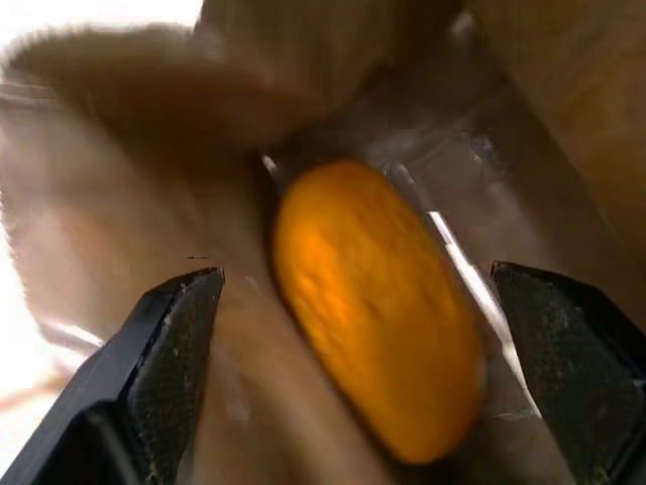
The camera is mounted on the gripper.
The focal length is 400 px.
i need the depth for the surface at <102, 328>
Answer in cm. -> around 8.0 cm
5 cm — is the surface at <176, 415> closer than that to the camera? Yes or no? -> no
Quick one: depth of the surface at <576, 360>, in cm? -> around 7.1 cm
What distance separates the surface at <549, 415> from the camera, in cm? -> around 7.7 cm
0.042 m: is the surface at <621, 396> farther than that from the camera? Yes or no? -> yes
